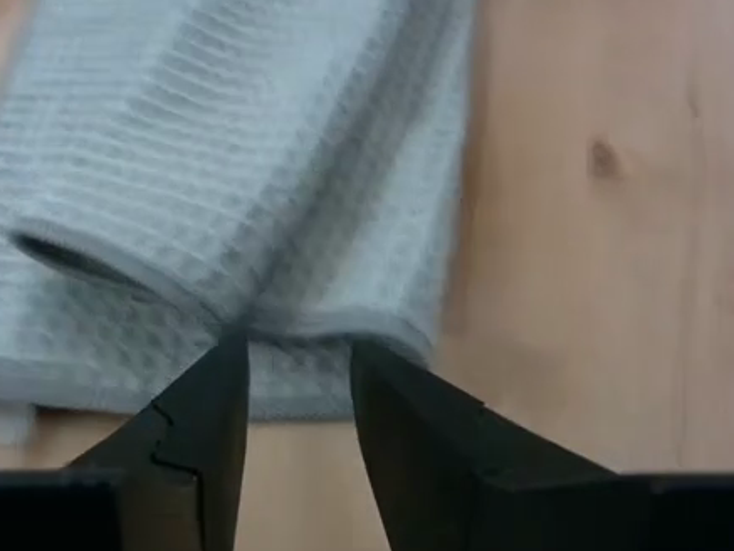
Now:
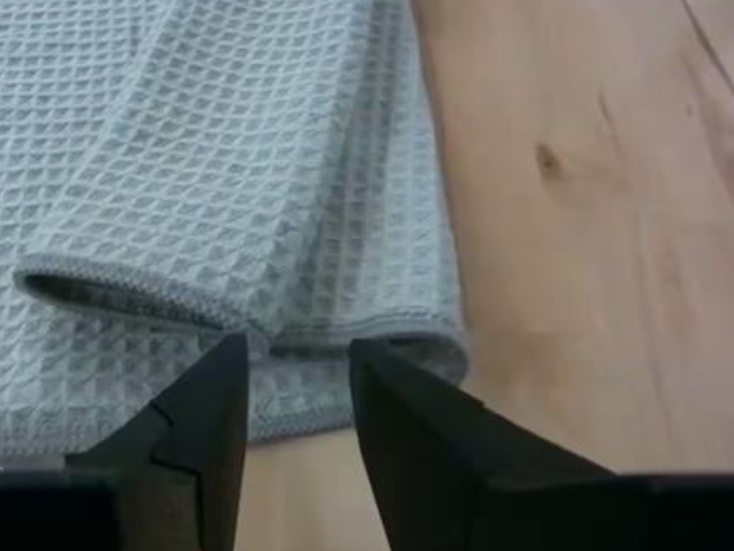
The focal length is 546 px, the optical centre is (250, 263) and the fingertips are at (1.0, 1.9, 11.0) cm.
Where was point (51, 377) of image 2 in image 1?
[33, 331]
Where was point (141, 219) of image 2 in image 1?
[127, 192]
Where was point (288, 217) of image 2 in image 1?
[263, 200]
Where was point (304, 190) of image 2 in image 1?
[287, 174]
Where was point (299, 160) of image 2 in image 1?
[292, 142]
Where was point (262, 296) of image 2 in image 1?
[214, 276]
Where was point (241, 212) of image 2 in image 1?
[218, 192]
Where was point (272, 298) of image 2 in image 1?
[227, 280]
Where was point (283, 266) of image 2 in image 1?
[246, 249]
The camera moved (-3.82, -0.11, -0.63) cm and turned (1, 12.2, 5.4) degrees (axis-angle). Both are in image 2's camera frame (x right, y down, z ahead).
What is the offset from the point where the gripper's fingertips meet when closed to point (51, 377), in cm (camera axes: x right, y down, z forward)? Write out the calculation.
In image 1: (33, 331)
Lens distortion: small
With the camera's turn undone = (33, 331) rotated by (-1, -12.2, -5.4) degrees = (-108, 378)
Shift in x = -108 − 51 = -159 px
Pixels from centre = -108 − 250 = -358 px
Depth = (focal length × move right − pixels from centre × move ahead) / shift = (546 × (-3.82) − (-358) × (-0.63)) / (-159) = (-2085.72 − 225.54) / (-159) = -2311.26 / (-159) = 14.5 cm
Right of the camera = (x − centre x) × depth / focal length = (51 − 250) × 14.5 / 546 = -5.3 cm
Down from the camera = (y − centre y) × depth / focal length = (377 − 263) × 14.5 / 546 = 3.0 cm
Offset = (right, down, depth) − fingertips = (-5.3, 3.0, 14.5) − (1.0, 1.9, 11.0) = (-6.3, 1.1, 3.5) cm
Between the fingers? no
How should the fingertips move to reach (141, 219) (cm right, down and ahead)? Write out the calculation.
In image 1: (127, 192)
Lens distortion: small
With the camera's turn undone = (127, 192) rotated by (-1, -12.2, -5.4) degrees = (-9, 215)
Shift in x = -9 − 141 = -150 px
Pixels from centre = -9 − 250 = -259 px
Depth = (focal length × move right − pixels from centre × move ahead) / shift = (546 × (-3.82) − (-259) × (-0.63)) / (-150) = (-2085.72 − 163.17) / (-150) = -2248.89 / (-150) = 15.0 cm
Right of the camera = (x − centre x) × depth / focal length = (141 − 250) × 15.0 / 546 = -3.0 cm
Down from the camera = (y − centre y) × depth / focal length = (219 − 263) × 15.0 / 546 = -1.2 cm
Offset = (right, down, depth) − fingertips = (-3.0, -1.2, 15.0) − (1.0, 1.9, 11.0) = (-4.0, -3.1, 4.0) cm
Between the fingers? no
